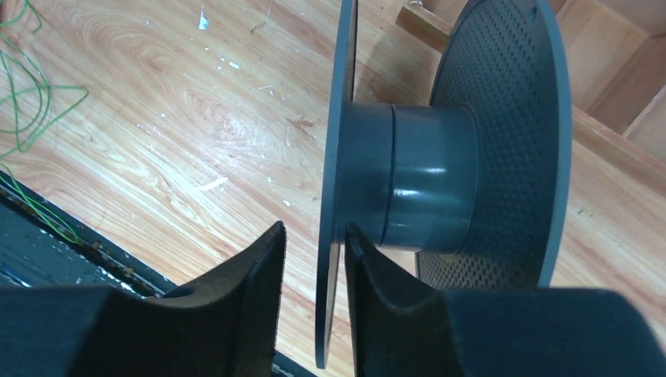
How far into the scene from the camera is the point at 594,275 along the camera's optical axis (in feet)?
0.98

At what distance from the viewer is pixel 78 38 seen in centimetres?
28.8

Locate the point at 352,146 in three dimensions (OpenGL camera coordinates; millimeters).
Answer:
(10, 18, -155)

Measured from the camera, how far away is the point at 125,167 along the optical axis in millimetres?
312

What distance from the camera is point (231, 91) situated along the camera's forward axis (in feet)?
0.94

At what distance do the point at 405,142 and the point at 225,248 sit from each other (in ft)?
0.75

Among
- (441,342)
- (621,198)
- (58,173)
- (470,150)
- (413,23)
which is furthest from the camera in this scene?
(58,173)

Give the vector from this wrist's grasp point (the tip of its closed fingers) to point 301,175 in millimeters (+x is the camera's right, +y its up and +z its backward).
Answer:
(-19, 29, -150)

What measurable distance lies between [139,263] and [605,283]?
1.447 feet

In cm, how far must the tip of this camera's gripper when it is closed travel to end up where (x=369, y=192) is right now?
3.1

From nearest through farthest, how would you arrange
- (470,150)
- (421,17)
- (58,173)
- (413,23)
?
(470,150), (421,17), (413,23), (58,173)

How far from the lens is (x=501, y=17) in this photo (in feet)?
0.45

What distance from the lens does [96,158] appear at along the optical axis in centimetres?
31.2

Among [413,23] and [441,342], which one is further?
[413,23]

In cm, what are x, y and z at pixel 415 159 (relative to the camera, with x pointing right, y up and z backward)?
(3.9, 1.2, -15.5)

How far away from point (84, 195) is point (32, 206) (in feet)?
0.20

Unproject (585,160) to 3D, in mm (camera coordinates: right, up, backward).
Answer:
(211, 21, -277)

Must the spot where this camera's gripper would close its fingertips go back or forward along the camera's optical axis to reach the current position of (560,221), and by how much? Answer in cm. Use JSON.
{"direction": "back", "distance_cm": 5.4}

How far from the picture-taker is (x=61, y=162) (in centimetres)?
31.6

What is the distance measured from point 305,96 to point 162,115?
0.422 ft

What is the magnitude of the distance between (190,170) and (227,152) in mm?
40

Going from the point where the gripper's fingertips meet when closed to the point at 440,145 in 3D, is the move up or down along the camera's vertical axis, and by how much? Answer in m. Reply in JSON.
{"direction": "up", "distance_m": 0.038}

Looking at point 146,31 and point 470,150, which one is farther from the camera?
point 146,31

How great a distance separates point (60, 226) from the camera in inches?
13.17

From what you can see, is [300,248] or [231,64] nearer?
[231,64]

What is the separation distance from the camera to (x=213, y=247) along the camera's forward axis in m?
0.32
